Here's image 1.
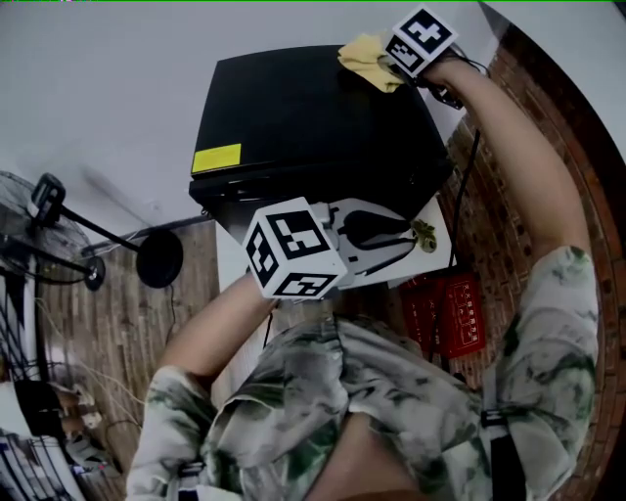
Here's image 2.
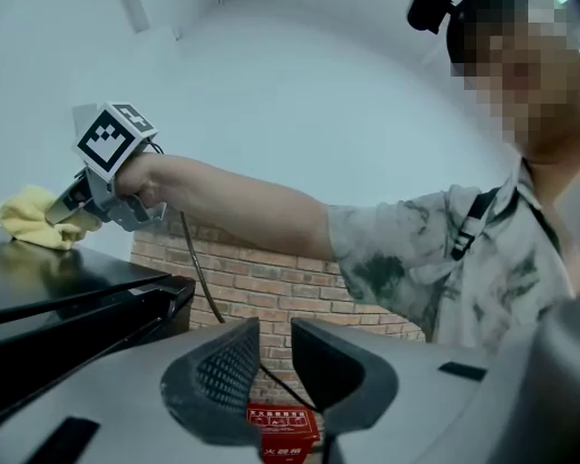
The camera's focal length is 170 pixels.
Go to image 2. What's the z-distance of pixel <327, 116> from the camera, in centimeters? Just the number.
60.5
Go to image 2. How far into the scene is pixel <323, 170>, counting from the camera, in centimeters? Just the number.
58.2
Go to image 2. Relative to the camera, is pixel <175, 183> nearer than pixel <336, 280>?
yes
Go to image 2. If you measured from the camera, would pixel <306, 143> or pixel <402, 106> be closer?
pixel <306, 143>
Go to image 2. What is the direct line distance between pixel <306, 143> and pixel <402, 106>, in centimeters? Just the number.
69.5
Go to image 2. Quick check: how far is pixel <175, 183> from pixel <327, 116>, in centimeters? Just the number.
65.2
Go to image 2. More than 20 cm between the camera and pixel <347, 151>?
yes
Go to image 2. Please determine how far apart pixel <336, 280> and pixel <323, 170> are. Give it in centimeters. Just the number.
46.8
